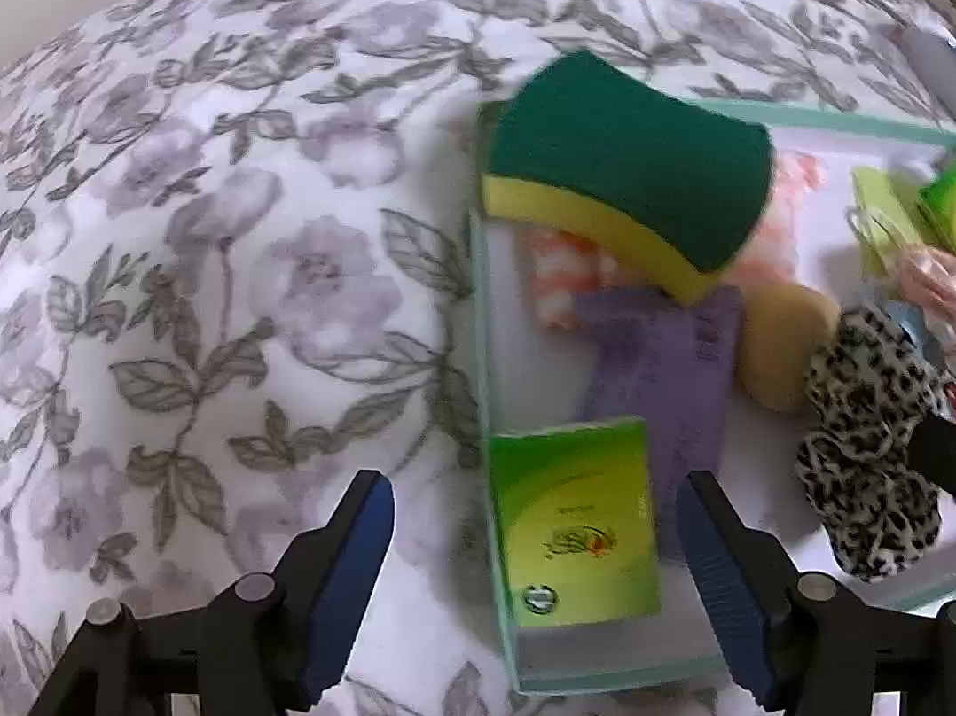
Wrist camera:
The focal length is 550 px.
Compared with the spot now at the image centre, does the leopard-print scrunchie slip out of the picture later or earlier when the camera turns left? earlier
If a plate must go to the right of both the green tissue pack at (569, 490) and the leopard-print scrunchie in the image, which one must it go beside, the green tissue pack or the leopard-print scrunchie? the leopard-print scrunchie
